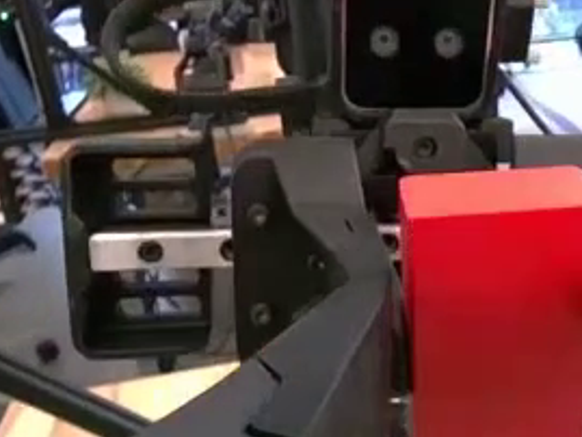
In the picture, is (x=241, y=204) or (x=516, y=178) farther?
(x=241, y=204)

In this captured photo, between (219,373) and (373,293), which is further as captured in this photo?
(219,373)

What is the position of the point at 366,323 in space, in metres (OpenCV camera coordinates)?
(0.009, 0.012, 0.085)

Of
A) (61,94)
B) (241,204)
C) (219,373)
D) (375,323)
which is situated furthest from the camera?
(61,94)

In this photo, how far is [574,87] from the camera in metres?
4.219

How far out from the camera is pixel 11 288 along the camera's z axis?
2.074 metres

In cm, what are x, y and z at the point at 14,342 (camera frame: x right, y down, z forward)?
(-66.6, 30.5, 193.9)

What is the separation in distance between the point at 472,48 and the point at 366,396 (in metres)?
0.131

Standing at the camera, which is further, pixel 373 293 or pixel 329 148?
pixel 329 148

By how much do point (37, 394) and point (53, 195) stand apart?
1.293m

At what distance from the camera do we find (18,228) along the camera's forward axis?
206.0cm

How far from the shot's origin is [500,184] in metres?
0.099

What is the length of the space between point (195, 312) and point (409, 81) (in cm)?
8.4

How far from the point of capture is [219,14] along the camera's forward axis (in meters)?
1.604

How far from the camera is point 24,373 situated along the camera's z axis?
0.583 metres

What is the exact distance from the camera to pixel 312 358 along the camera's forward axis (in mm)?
76

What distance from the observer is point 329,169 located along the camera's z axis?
156mm

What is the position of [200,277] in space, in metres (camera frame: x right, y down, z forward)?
(-0.022, 0.015, 0.187)

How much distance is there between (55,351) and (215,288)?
188.2 centimetres

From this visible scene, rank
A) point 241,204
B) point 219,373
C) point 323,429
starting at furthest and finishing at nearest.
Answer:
point 219,373
point 241,204
point 323,429

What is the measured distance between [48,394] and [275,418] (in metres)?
0.563

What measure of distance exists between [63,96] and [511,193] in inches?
75.13

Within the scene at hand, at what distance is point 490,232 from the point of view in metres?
0.093
